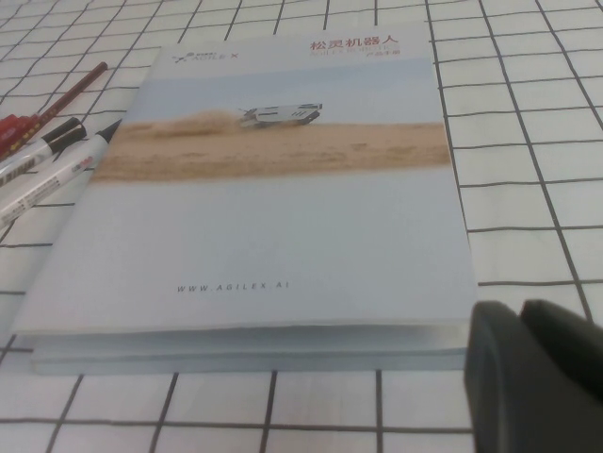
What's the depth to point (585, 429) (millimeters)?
Depth: 71 millimeters.
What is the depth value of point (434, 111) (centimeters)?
That's 35.6 centimeters.
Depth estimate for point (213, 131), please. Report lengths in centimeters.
Maybe 37.9 centimeters.
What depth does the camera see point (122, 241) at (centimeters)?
I'd estimate 31.3 centimeters.
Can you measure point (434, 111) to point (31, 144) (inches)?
Looks like 11.8 inches.
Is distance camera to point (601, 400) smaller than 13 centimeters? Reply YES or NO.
YES.
